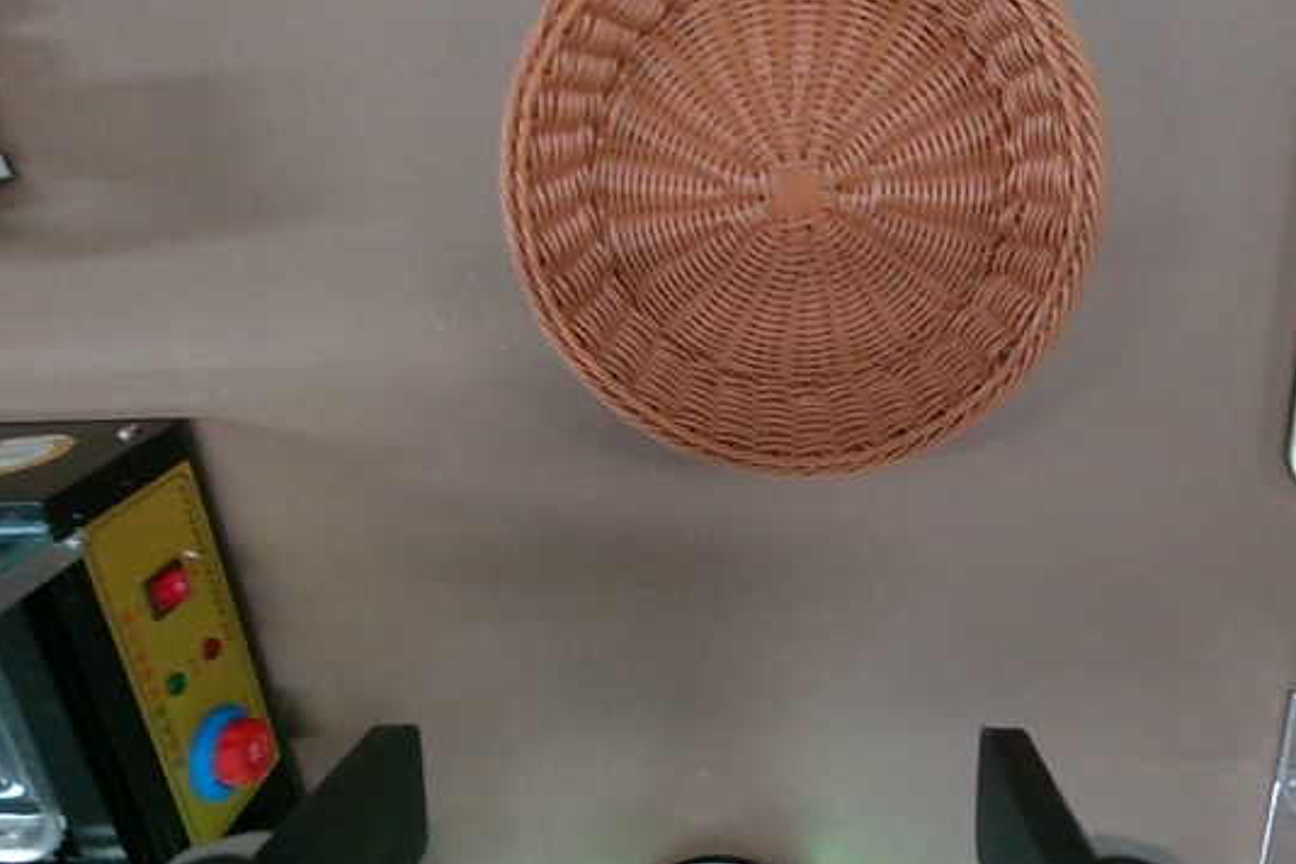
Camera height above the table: 522 mm.
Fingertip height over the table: 392 mm.
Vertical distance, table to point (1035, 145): 33 mm.
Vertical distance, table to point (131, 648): 104 mm.
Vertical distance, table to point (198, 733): 80 mm.
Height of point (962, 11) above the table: 26 mm.
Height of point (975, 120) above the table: 15 mm.
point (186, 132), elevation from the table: 0 mm.
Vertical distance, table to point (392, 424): 0 mm.
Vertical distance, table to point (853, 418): 31 mm.
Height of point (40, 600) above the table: 133 mm.
